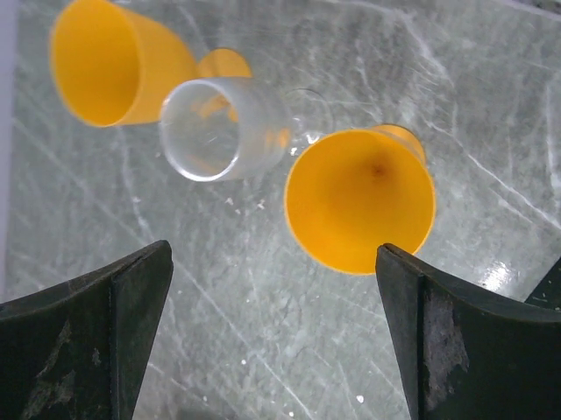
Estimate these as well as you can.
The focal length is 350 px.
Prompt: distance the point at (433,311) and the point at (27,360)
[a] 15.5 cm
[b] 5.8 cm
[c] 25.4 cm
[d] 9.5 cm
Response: d

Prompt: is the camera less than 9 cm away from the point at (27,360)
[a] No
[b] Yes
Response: b

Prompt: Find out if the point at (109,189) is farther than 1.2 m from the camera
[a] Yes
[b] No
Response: b

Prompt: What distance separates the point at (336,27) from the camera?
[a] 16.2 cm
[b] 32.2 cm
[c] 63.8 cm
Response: b

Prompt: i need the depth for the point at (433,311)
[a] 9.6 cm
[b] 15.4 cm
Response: a

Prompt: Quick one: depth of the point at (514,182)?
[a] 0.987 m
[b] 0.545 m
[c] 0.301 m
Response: c

